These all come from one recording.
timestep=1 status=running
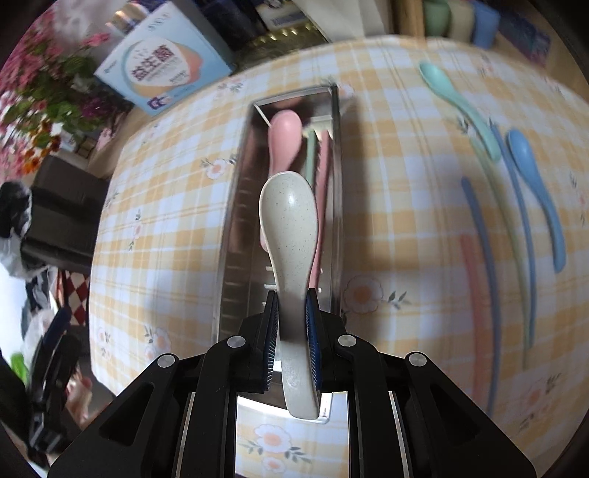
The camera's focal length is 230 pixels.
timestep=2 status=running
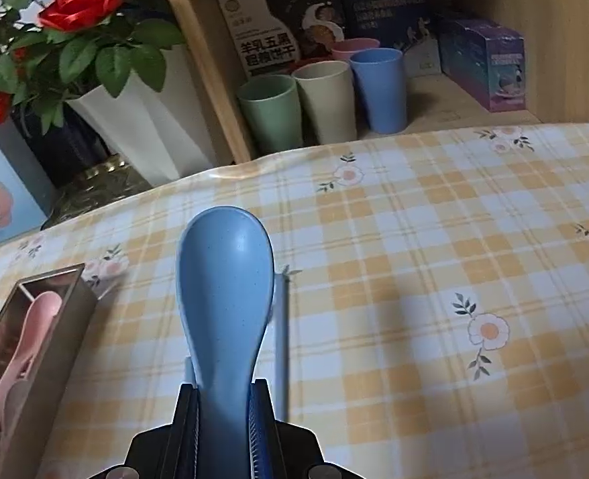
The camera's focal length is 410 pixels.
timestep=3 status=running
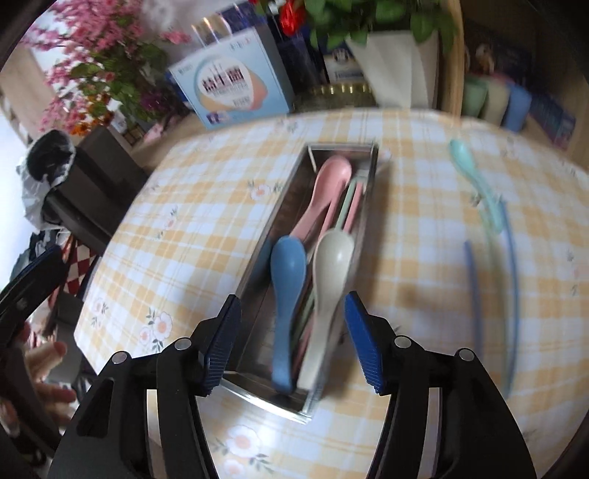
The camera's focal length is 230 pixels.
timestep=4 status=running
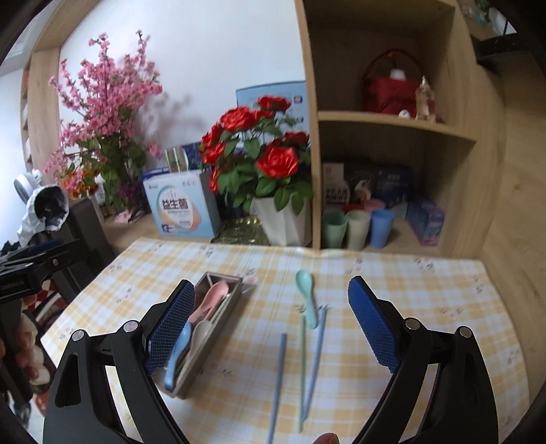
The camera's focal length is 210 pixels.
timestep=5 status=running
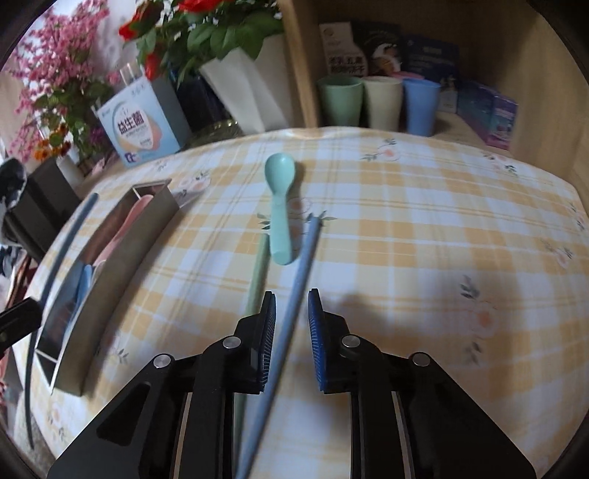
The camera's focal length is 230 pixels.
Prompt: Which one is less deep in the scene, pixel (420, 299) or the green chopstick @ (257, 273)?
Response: Pixel (420, 299).

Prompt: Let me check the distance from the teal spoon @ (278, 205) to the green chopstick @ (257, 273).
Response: 0.061m.

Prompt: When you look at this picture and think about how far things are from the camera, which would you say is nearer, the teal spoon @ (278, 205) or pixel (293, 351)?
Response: Pixel (293, 351).

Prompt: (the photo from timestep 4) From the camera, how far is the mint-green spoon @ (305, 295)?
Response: 0.410m.

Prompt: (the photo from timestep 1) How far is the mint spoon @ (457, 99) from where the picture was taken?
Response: 0.159m.

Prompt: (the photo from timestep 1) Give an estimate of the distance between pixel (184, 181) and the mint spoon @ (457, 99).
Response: 0.354m.

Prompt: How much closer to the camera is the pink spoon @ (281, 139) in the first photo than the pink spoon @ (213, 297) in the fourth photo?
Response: 0.215m.

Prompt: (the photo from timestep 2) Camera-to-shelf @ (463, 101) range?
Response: 0.579m.

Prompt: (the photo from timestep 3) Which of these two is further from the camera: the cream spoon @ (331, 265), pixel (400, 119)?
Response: Pixel (400, 119).

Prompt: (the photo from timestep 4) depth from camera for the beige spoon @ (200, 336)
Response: 0.328m.

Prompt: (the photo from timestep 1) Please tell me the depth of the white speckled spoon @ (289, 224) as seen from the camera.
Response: 0.136m.

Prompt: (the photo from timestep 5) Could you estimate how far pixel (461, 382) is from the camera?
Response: 0.092m.

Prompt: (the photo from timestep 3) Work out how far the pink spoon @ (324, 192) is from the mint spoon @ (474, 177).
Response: 0.204m.

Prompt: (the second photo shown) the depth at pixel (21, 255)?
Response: 0.485m.

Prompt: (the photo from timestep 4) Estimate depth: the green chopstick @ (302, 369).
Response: 0.281m.

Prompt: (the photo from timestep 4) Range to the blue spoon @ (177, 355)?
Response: 0.292m.

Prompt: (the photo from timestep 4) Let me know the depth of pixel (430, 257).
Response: 0.461m.

